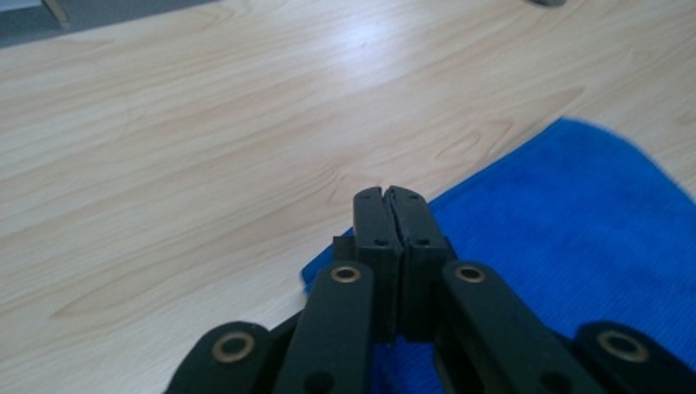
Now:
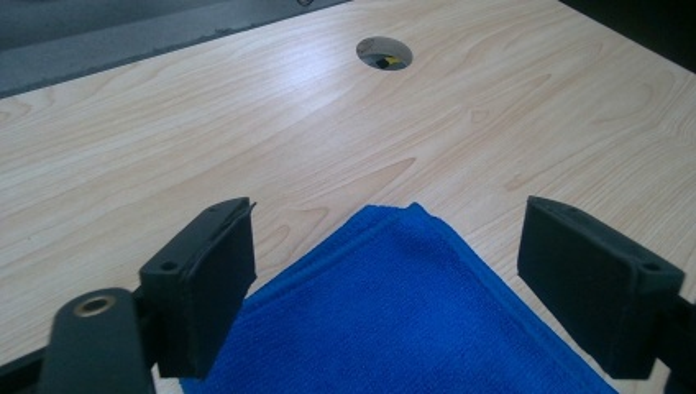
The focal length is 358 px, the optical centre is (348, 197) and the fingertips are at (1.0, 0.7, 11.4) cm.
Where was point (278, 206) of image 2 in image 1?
[465, 115]
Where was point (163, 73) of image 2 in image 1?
out of view
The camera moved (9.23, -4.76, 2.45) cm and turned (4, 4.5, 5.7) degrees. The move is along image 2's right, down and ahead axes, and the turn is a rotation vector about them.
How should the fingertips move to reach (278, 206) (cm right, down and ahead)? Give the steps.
Match in image 1: (465, 115)
Lens distortion: small
Corrected for the turn = (465, 115) rotated by (-4, -4.5, -5.7) degrees = (426, 133)
Disparity in x = 426 − 278 = 148 px
Pixels from centre = 426 − 348 = 78 px
Depth = (focal length × move right − pixels from centre × move ahead) ÷ disparity = (358 × 9.23 − 78 × 2.45) ÷ 148 = (3304.34 − 191.1) ÷ 148 = 3113.24 ÷ 148 = 21.0 cm
Right of the camera = (x − centre x) × depth ÷ focal length = (278 − 348) × 21.0 ÷ 358 = -4.1 cm
Down from the camera = (y − centre y) × depth ÷ focal length = (206 − 197) × 21.0 ÷ 358 = 0.5 cm
Offset = (right, down, depth) − fingertips = (-4.1, 0.5, 21.0) − (1.0, 0.7, 11.4) = (-5.1, -0.2, 9.6) cm
Between the fingers? no
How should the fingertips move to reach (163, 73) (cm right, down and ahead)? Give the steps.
Match in image 1: out of view, so can't triangulate
Depth ≈ 26.4 cm
Right of the camera ≈ -13.8 cm
Down from the camera ≈ -9.3 cm
Offset = (right, down, depth) − fingertips = (-13.8, -9.3, 26.4) − (1.0, 0.7, 11.4) = (-14.8, -10.0, 15.0) cm
Between the fingers? no
